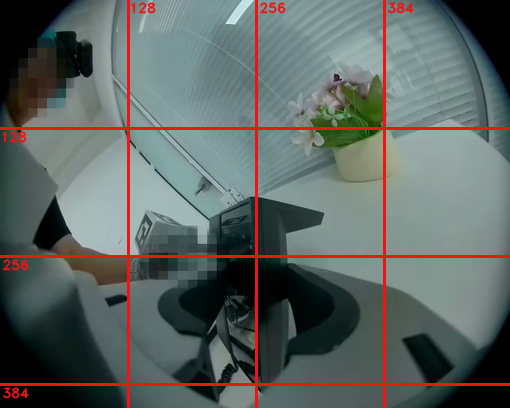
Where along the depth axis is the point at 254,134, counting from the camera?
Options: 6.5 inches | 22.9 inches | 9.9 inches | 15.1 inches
15.1 inches
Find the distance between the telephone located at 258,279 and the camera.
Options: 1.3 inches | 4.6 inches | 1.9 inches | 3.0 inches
3.0 inches
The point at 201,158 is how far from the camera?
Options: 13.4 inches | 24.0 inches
24.0 inches
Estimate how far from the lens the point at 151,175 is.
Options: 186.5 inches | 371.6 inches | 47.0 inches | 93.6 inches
47.0 inches
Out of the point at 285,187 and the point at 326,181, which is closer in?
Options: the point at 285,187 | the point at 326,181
the point at 326,181
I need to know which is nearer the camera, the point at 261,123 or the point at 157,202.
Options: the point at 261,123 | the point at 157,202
the point at 261,123
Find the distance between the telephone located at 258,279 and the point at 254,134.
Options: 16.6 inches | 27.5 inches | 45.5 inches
16.6 inches
